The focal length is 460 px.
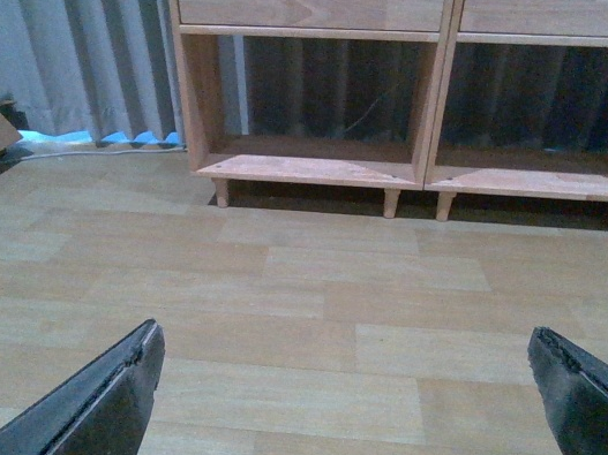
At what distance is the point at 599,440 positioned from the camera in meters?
0.079

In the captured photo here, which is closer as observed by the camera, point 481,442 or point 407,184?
point 481,442

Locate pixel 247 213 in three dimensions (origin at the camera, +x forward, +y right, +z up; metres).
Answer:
(1.247, -0.152, 0.037)

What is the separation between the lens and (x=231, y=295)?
3.102 ft

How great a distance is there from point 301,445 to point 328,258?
1.583 ft

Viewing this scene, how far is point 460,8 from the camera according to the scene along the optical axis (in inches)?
36.80

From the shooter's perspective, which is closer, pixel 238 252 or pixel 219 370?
pixel 219 370

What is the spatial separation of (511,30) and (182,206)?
2.930 feet

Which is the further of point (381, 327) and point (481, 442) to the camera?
point (381, 327)

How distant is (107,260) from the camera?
3.407ft

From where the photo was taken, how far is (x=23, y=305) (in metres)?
0.895

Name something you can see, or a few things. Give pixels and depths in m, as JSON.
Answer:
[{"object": "shelf", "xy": [420, 173], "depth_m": 1.180}]

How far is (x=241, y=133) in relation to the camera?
1.483 metres

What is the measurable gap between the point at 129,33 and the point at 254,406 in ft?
3.954

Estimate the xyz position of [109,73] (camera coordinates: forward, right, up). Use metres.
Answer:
(1.496, -0.630, 0.499)

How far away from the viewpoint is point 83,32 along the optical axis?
1450 mm

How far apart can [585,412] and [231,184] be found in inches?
52.86

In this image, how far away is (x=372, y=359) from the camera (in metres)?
0.799
